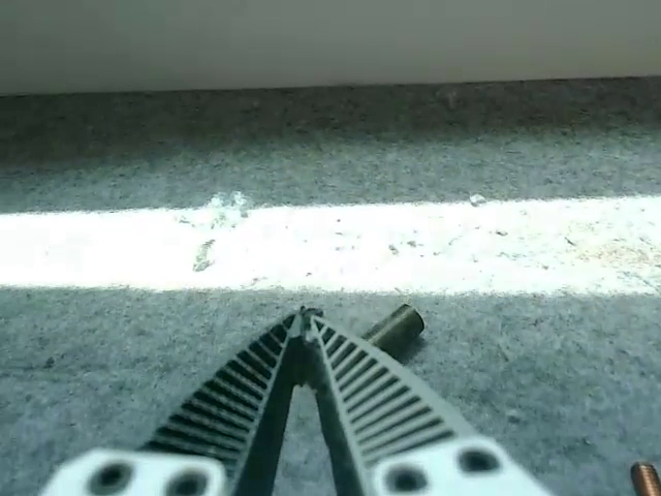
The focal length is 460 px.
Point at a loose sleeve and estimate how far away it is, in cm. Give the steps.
Pixel: (398, 326)
Opposite edges: (384, 319), (410, 344)
Size in pixels = sqrt((410 - 384)**2 + (344 - 319)**2) = 36 px
True size ~ 2.0 cm
Distance from the camera = focal length * true size / size in pixels = 460 * 2.0 / 36 = 25.6 cm
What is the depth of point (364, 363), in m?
0.104
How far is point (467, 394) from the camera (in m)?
0.226
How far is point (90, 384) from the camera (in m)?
0.233
